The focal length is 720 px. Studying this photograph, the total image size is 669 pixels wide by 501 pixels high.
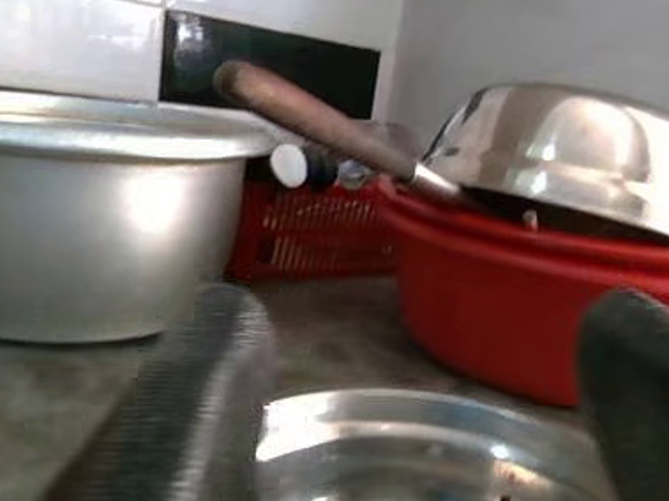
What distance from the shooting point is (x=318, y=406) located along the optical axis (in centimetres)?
26.1

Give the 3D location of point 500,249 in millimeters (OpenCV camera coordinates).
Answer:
(90, -1, 383)

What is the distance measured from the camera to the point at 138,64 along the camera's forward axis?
29.16 inches

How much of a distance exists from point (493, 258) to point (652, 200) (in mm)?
100

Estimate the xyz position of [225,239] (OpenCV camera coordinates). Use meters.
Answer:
(-0.068, -0.007, 0.452)

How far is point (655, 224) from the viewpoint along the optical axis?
1.239 feet

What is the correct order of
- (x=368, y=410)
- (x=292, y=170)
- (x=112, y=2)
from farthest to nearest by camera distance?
(x=112, y=2)
(x=292, y=170)
(x=368, y=410)

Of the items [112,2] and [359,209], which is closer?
[359,209]

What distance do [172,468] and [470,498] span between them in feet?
0.70

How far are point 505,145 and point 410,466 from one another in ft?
0.75

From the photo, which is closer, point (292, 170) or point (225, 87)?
point (225, 87)

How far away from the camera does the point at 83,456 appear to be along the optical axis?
6.4 cm

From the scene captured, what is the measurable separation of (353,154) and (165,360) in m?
0.26

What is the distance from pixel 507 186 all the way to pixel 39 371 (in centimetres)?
27.0

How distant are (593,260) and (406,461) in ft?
0.55

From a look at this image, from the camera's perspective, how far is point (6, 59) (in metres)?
0.68

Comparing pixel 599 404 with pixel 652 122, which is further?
pixel 652 122

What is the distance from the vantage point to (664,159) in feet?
1.34

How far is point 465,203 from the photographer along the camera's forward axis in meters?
0.40

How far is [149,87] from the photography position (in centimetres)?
75.2

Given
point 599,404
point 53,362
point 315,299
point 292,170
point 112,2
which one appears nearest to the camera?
point 599,404

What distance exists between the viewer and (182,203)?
15.76 inches

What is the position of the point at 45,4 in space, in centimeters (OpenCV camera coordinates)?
(-26.9, -23.0, 68.2)
